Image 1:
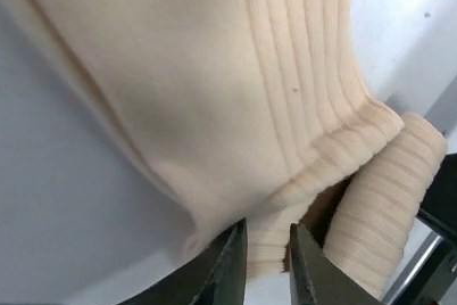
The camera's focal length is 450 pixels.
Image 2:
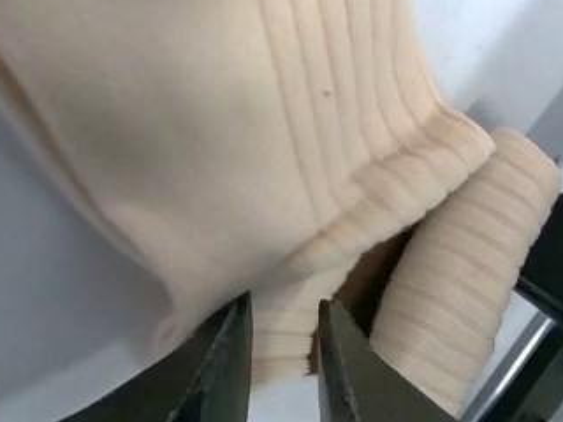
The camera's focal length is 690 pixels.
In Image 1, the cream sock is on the right.
